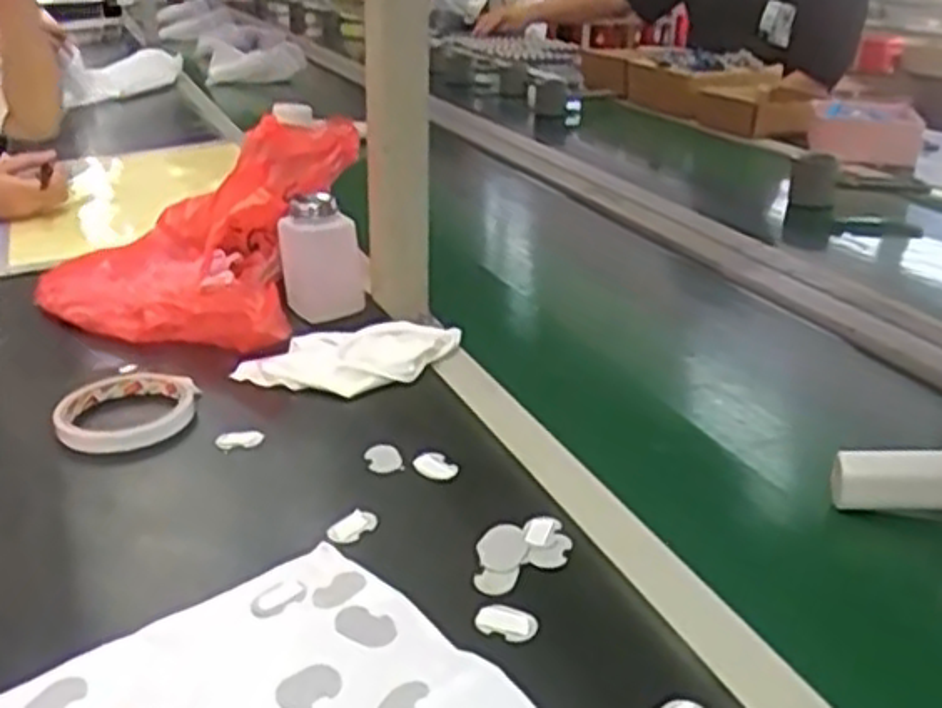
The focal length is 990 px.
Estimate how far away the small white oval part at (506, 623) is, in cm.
47.1
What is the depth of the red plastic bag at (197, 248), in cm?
84.4
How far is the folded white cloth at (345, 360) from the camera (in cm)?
73.3
